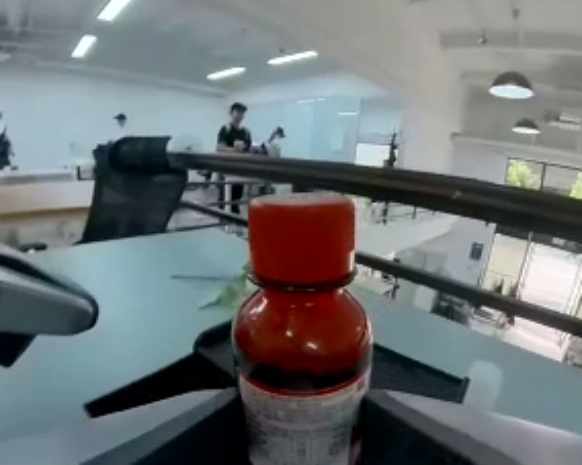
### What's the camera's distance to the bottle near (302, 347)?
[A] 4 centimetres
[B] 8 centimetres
B

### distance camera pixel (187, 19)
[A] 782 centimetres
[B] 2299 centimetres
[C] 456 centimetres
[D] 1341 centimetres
C

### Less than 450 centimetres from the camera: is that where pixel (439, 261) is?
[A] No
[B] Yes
A

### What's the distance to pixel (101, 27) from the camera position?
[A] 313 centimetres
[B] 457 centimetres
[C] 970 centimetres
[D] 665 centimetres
B

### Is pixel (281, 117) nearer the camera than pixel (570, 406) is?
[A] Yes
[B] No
B

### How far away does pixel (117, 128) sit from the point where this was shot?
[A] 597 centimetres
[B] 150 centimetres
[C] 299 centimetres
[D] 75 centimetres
A

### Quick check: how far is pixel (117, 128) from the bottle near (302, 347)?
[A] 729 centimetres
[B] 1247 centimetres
A

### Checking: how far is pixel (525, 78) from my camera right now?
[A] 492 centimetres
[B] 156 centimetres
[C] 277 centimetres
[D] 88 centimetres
C

